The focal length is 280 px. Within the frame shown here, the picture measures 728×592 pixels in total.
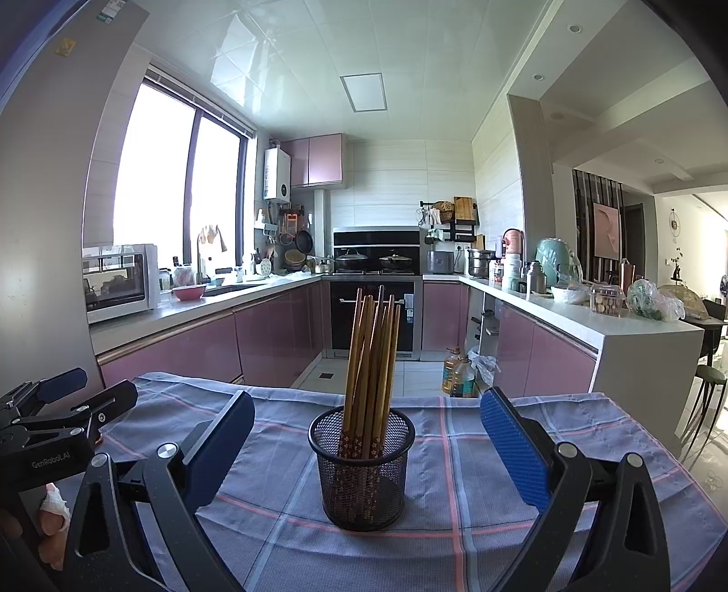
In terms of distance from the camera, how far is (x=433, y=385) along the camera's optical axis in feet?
6.754

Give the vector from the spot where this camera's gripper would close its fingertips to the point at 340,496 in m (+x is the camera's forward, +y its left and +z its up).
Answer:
(0.070, 0.022, -0.116)

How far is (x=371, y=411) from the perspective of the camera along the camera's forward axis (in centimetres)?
24.5

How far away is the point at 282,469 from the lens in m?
0.283

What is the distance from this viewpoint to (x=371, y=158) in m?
2.743

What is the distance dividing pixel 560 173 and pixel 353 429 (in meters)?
3.805

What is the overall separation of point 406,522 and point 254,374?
1305 millimetres

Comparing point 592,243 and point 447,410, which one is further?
point 592,243

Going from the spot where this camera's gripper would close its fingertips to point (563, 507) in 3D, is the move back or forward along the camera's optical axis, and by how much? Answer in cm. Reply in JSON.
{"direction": "back", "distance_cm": 8.7}

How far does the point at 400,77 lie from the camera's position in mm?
1454

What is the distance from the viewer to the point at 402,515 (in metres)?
0.218

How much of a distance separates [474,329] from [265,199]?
218.6 cm

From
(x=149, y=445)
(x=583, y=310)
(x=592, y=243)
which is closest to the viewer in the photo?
(x=149, y=445)

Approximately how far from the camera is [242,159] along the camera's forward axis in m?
2.131

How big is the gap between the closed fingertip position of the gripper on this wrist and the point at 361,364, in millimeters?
136

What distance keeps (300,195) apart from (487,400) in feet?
10.388

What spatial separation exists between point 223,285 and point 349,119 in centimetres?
188.9

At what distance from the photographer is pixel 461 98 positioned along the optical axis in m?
1.661

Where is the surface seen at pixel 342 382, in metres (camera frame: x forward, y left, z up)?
(2.159, 0.176, -0.531)

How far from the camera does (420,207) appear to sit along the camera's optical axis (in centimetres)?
278.7

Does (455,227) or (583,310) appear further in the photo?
(455,227)

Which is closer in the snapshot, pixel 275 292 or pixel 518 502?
pixel 518 502

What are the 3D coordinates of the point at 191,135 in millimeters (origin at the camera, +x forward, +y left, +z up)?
(1394, 1240, 1282)

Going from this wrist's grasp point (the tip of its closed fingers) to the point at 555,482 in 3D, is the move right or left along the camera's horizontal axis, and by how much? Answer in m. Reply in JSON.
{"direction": "right", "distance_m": 0.055}

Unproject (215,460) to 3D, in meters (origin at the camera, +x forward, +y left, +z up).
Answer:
(0.073, 0.049, -0.047)

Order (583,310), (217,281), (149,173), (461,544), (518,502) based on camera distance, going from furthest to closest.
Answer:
1. (217,281)
2. (149,173)
3. (583,310)
4. (518,502)
5. (461,544)

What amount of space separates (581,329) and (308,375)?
2.038 metres
